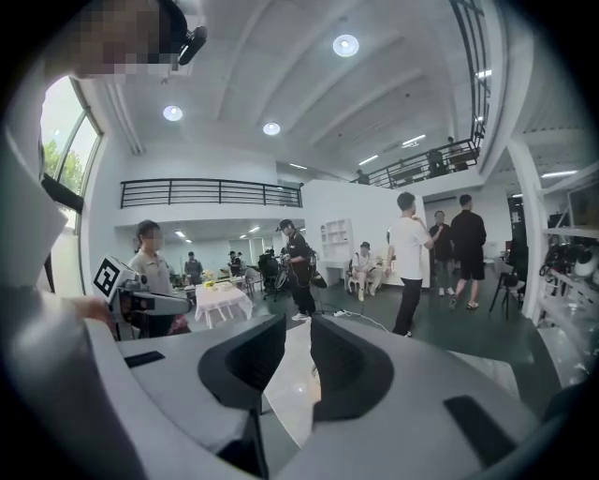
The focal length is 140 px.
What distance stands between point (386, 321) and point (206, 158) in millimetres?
6083

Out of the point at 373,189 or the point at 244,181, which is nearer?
the point at 373,189

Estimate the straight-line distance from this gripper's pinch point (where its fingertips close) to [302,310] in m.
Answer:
2.474

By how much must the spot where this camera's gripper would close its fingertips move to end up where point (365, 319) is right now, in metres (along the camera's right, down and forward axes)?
(1.097, 1.228, 1.922)

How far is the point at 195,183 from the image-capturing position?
11.003 ft

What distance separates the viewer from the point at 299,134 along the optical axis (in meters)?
5.308

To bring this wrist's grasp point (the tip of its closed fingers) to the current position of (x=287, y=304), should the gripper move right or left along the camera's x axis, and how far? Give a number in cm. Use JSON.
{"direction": "left", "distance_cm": 27.0}

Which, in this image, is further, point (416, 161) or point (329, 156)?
point (329, 156)

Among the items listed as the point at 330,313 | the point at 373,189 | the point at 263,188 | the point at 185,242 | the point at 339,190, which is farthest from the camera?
the point at 185,242

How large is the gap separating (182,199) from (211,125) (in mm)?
2964

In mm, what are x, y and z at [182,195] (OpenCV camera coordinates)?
(-3259, -1294, 3158)

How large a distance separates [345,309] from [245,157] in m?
5.437

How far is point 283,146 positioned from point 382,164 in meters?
5.346

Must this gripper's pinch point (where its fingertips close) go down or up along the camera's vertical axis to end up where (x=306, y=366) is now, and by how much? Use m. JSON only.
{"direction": "down", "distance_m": 0.522}

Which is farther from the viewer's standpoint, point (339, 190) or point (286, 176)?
point (286, 176)

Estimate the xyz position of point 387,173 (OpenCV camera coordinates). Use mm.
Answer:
(3183, -2470, 4342)

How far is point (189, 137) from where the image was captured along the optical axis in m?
3.264

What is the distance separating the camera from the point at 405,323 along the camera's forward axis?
135.5 centimetres

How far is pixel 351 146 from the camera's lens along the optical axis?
6135 millimetres

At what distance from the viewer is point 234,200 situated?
13.525ft

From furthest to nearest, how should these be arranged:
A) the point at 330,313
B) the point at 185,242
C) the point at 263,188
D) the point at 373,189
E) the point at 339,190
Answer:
1. the point at 185,242
2. the point at 263,188
3. the point at 339,190
4. the point at 373,189
5. the point at 330,313

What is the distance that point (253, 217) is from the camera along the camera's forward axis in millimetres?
4208

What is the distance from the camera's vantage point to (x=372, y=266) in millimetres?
2722

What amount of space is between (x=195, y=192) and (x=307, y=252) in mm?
3700

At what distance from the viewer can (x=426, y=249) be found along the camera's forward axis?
7.836 ft

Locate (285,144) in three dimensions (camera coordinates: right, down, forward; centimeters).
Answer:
(-58.2, -413.3, 528.5)

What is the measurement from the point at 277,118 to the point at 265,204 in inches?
135.43
